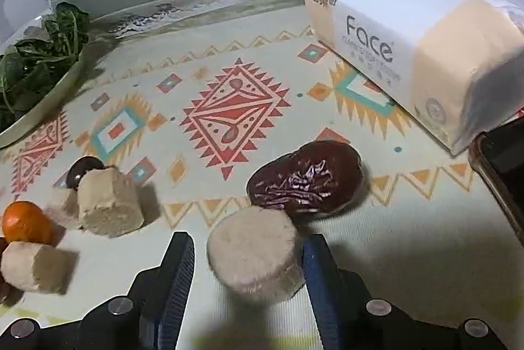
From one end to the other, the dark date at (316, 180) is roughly 5.0 cm.
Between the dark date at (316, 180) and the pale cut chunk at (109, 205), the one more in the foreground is the dark date.
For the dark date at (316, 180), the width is 2.8 cm.
